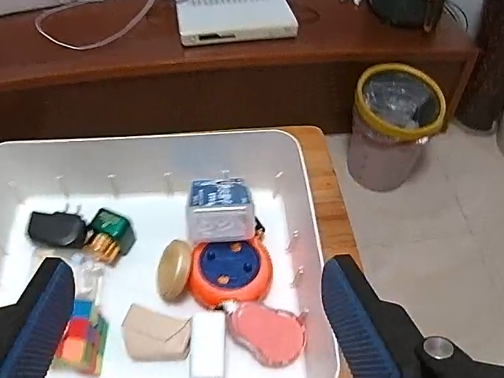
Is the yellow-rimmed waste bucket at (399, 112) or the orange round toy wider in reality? yellow-rimmed waste bucket
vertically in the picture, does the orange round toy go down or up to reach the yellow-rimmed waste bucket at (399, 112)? up
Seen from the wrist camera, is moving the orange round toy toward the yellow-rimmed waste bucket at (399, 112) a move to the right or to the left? right
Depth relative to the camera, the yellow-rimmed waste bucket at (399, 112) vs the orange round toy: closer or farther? farther
